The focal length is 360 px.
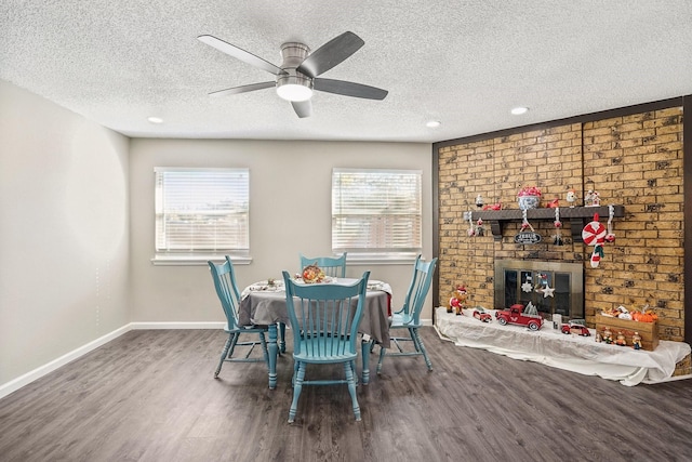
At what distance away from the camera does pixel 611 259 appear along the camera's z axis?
3670 mm

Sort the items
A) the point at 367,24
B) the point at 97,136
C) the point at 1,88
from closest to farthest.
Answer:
the point at 367,24, the point at 1,88, the point at 97,136

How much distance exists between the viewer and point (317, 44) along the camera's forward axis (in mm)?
2387

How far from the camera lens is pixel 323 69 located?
215 centimetres

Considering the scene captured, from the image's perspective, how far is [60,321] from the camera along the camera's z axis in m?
3.47

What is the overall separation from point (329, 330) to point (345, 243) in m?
2.06

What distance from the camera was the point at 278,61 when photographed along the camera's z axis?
2646 mm

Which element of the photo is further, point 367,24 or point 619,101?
point 619,101

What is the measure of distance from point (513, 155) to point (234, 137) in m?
3.50

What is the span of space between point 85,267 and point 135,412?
6.56 feet

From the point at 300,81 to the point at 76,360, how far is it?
3547mm

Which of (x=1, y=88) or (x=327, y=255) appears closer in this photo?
(x=1, y=88)

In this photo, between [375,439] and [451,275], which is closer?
[375,439]

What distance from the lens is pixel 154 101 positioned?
134 inches

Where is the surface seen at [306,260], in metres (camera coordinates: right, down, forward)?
(-0.46, 0.34, 4.25)

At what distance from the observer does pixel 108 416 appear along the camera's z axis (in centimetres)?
255

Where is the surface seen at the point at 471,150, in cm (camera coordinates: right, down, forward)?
(162, -103, 466)

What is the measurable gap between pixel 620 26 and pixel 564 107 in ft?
4.92

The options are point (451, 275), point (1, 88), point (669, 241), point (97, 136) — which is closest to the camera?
point (1, 88)

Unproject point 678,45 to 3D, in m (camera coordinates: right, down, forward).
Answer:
(2.22, -1.24, 2.42)

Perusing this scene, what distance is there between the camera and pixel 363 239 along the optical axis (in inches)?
193

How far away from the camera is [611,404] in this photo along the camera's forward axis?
8.88ft

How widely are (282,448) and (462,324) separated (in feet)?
8.59
